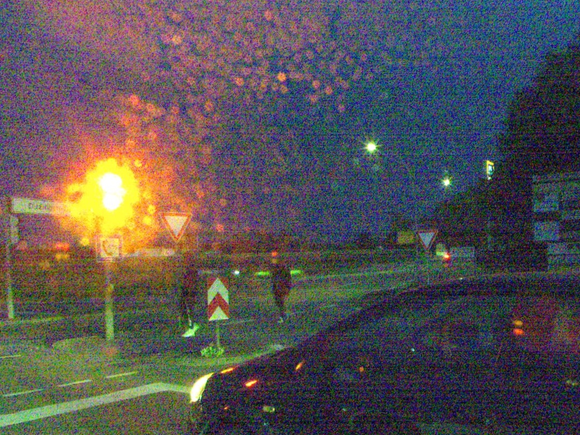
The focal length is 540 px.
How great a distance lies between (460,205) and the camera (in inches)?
2068

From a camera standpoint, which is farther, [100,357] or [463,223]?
[463,223]

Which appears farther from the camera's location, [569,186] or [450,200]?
[450,200]

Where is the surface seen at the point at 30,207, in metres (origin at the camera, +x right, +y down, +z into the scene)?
(-8.22, -0.22, 19.32)

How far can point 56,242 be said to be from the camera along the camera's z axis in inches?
489

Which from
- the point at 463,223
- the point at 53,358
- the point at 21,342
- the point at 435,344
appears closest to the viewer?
the point at 435,344

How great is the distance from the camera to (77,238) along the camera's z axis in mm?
12574

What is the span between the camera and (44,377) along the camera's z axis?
854 cm

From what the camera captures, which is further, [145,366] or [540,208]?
[540,208]

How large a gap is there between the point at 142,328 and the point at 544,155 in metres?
19.9

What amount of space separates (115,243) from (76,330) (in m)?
4.13

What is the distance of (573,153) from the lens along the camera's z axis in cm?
2309

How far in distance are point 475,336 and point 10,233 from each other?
61.9 ft

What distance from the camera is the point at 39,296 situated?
32540 millimetres

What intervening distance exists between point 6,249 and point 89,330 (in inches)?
216

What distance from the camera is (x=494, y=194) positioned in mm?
24855

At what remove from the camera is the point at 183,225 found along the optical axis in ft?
47.4

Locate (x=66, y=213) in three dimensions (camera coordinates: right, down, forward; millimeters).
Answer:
(-7483, -57, 20259)

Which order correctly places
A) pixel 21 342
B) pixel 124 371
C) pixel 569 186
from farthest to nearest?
pixel 569 186 > pixel 21 342 > pixel 124 371

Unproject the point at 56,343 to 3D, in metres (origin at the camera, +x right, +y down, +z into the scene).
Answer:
(-4.88, 2.61, 12.36)

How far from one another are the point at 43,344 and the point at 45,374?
4.29 metres

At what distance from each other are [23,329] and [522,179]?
71.1 feet

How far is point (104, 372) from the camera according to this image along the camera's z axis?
871cm
